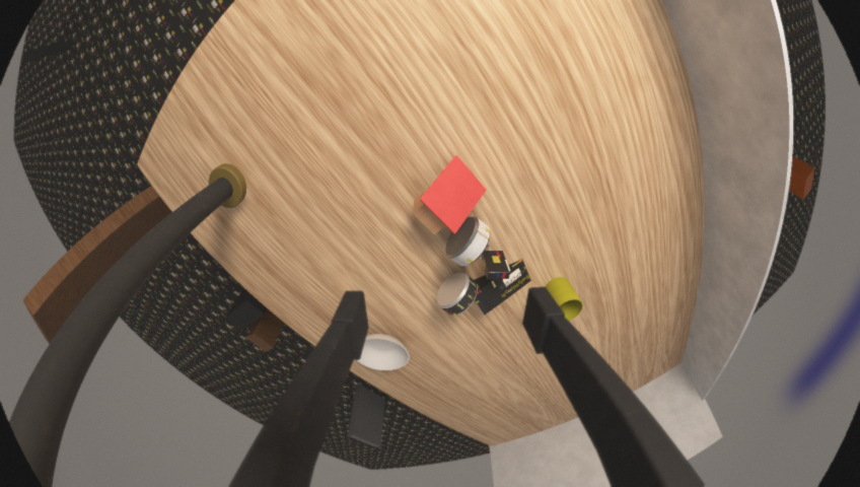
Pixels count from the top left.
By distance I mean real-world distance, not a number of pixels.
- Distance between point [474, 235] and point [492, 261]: 101 mm
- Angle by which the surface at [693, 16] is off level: 90°
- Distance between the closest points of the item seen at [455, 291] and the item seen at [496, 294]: 9 mm
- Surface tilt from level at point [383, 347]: 2°
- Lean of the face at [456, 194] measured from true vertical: 52°
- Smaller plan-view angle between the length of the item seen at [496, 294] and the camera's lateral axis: 29°
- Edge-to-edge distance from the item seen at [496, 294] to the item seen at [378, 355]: 215 mm
